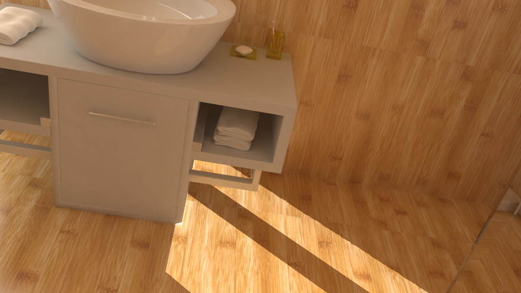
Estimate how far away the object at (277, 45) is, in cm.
203.5
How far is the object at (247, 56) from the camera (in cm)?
202.4
